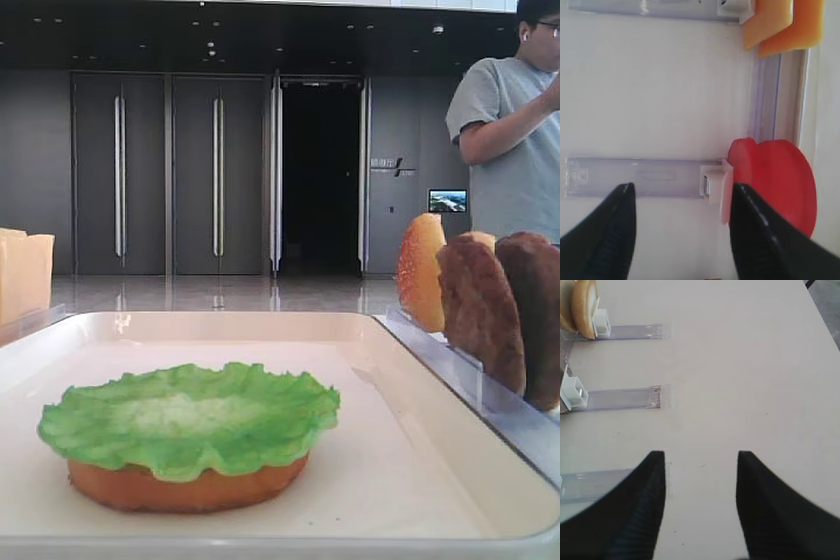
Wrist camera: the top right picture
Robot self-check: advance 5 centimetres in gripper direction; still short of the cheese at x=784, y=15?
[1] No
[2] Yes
2
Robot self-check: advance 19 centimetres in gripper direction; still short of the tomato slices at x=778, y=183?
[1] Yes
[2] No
2
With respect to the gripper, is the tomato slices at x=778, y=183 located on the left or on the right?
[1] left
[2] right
2
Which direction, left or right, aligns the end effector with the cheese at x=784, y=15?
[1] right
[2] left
1
